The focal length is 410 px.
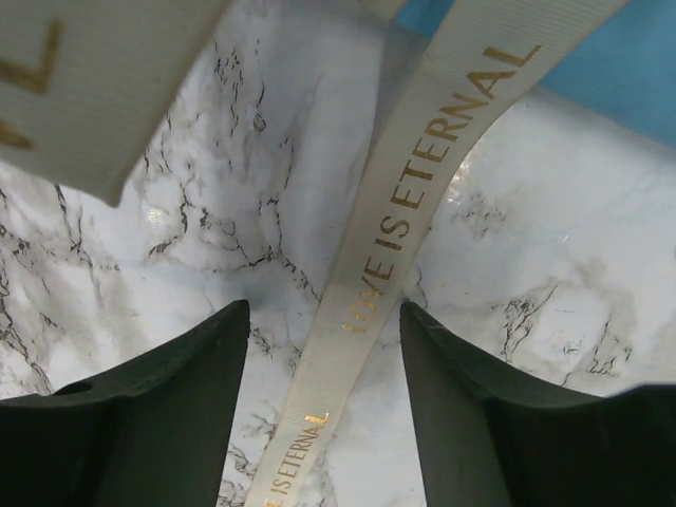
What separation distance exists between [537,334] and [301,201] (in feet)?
0.33

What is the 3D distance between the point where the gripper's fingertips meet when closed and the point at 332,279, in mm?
13

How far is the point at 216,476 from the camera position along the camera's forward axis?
4.31 inches

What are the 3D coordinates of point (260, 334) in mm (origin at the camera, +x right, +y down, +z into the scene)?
(-31, 29, 161)

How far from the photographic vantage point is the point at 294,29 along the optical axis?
0.344 ft

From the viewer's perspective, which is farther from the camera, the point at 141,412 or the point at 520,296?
the point at 520,296

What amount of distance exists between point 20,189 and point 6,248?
0.03m

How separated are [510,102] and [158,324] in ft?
0.47

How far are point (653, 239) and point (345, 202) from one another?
9.9 cm

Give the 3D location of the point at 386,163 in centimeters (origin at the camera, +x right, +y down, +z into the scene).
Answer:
(1.3, -2.8, 12.2)

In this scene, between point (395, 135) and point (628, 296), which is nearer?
point (395, 135)

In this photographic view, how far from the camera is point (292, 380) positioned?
17.4 centimetres

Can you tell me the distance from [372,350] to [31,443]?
124 mm

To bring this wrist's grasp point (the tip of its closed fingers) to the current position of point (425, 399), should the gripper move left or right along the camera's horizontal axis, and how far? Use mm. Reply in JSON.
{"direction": "right", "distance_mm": 28}

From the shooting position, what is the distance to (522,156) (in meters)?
0.12

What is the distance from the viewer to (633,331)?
5.94 inches

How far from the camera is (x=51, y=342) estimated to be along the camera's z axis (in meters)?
0.17

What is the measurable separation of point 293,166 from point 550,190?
0.08 m

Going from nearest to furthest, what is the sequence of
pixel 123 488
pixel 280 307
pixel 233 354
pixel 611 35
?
1. pixel 123 488
2. pixel 611 35
3. pixel 233 354
4. pixel 280 307

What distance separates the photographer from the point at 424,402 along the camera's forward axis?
0.355 feet

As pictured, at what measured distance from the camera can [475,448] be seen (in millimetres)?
68

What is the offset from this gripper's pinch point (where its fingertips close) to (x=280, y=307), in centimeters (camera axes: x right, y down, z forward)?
(-1.6, -0.1, 0.4)

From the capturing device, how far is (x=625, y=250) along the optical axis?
0.438 feet

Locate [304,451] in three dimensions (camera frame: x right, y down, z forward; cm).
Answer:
(-1.7, 9.3, 19.9)

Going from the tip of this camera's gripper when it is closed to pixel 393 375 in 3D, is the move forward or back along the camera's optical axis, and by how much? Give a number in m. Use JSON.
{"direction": "forward", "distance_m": 0.020}

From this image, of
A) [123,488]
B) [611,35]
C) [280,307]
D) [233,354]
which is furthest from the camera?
[280,307]
